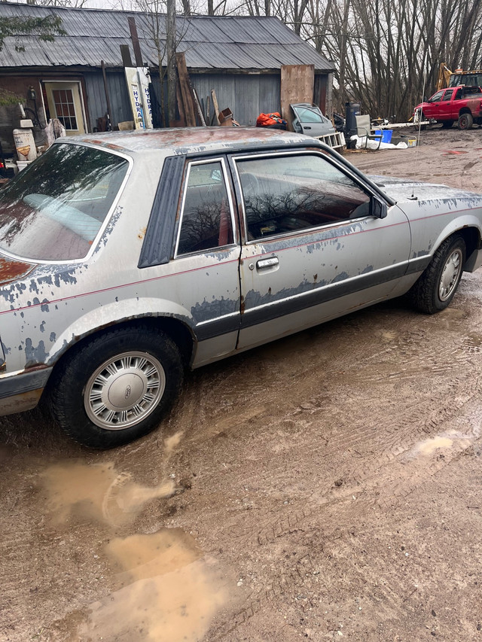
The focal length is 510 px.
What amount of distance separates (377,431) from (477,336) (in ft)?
5.58

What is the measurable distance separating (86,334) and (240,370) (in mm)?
1480

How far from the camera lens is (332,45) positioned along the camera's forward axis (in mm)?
28844

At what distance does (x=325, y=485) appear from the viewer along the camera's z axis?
2697mm

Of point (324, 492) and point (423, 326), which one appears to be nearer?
point (324, 492)

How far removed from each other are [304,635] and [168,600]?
1.87 feet

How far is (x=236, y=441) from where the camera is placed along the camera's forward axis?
304 centimetres

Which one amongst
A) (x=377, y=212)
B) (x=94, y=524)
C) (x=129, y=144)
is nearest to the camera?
(x=94, y=524)

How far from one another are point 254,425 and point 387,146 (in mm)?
16553

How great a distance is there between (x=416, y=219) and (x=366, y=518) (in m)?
2.44

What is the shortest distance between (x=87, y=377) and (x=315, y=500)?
134 centimetres

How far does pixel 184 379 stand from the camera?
368 centimetres

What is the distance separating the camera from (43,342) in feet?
8.07

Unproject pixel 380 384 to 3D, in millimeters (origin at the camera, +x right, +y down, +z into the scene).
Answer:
(987, 447, 3586)

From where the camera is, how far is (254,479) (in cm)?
275

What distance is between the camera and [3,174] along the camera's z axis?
12.1 metres

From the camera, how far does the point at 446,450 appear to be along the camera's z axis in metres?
2.96

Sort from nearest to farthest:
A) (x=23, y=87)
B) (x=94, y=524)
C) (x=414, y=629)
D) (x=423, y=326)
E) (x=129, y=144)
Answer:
(x=414, y=629)
(x=94, y=524)
(x=129, y=144)
(x=423, y=326)
(x=23, y=87)

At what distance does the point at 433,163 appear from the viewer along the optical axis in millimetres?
13875

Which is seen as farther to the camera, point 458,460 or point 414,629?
point 458,460

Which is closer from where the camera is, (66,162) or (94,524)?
(94,524)

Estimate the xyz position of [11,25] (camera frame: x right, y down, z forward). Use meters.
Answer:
(-4.84, -6.25, 10.72)

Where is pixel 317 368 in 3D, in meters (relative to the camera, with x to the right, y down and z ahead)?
(0.57, 0.35, 3.79)
